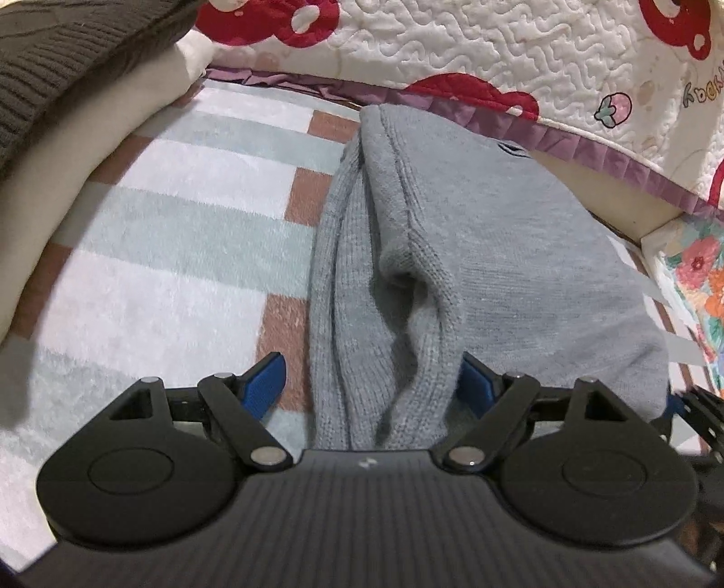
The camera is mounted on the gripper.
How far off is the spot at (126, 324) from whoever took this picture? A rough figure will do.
14 cm

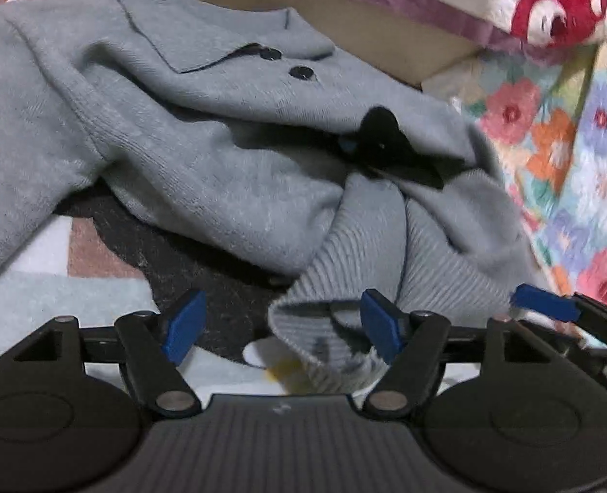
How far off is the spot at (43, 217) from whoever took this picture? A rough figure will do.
17 cm

